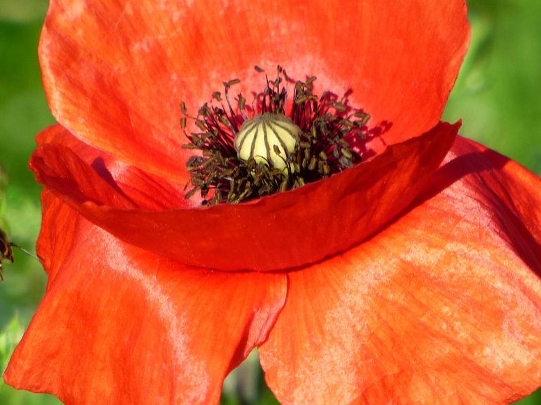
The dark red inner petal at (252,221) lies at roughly 16.1 centimeters from the camera.
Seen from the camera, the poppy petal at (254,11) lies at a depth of 19.8 centimeters.
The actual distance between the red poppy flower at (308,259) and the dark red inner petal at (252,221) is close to 1.2 centimeters.
